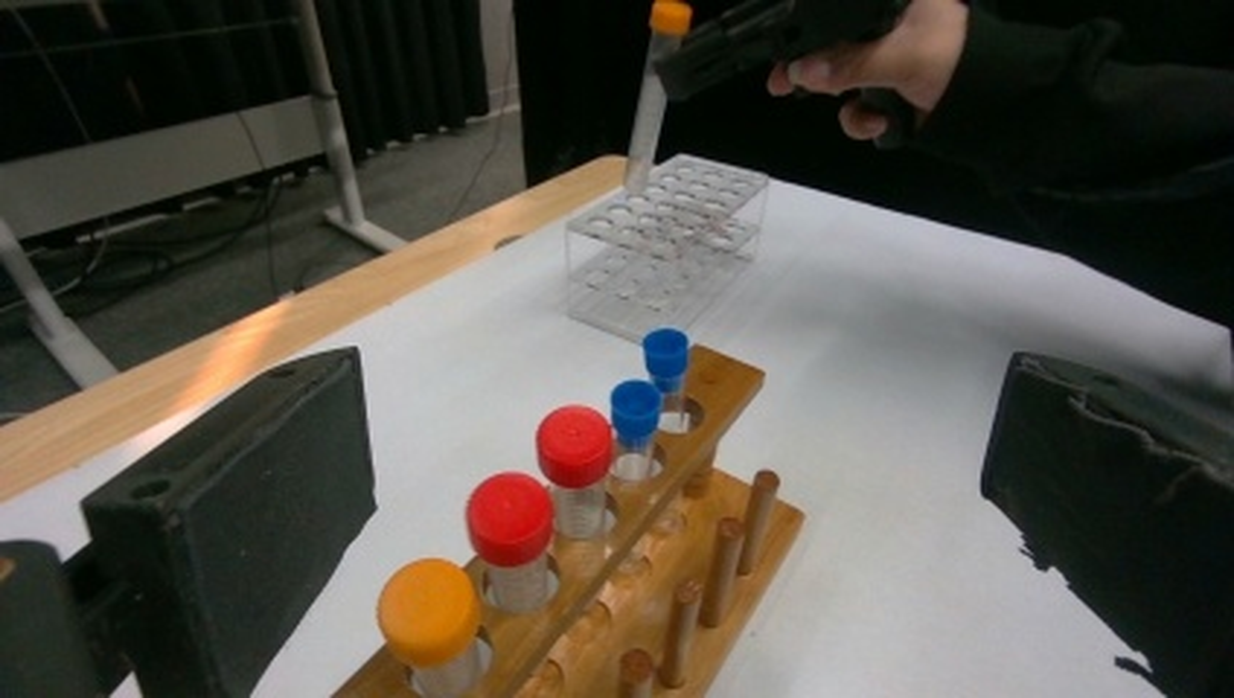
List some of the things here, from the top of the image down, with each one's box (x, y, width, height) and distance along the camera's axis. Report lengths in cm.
1. clear plastic tube rack: [568, 154, 200, 186]; 38.3 cm
2. blue capped test tube: [643, 329, 47, 104]; 22.0 cm
3. wooden test tube rack: [335, 346, 468, 352]; 26.2 cm
4. blue capped test tube: [611, 378, 50, 105]; 19.9 cm
5. red capped test tube: [536, 404, 78, 134]; 16.8 cm
6. red capped test tube: [466, 471, 87, 143]; 15.0 cm

